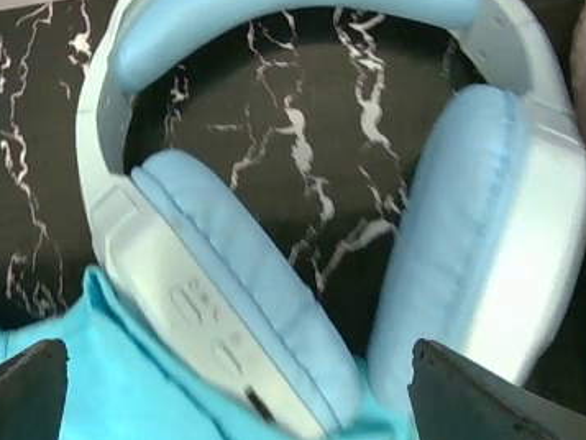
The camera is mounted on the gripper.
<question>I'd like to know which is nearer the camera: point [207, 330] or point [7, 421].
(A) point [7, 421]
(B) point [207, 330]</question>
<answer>(A)</answer>
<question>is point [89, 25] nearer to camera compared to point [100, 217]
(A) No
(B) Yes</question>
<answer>(A)</answer>
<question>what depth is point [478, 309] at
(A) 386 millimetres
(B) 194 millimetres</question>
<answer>(B)</answer>
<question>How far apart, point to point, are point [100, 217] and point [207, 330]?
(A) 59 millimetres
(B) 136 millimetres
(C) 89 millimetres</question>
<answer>(A)</answer>
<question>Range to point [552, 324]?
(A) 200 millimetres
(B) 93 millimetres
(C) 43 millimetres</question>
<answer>(A)</answer>
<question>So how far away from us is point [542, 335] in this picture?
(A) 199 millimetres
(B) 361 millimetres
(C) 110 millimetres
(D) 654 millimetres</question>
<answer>(A)</answer>
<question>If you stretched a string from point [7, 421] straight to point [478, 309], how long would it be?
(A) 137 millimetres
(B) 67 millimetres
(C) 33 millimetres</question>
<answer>(A)</answer>
